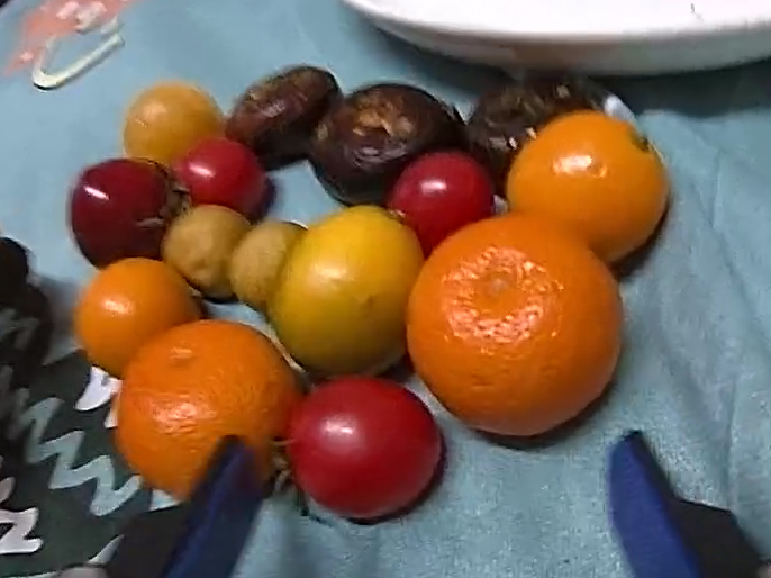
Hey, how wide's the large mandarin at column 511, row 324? 4.4 cm.
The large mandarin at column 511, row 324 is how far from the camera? 13.1 cm.
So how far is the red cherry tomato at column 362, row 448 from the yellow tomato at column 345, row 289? 3.7 cm.
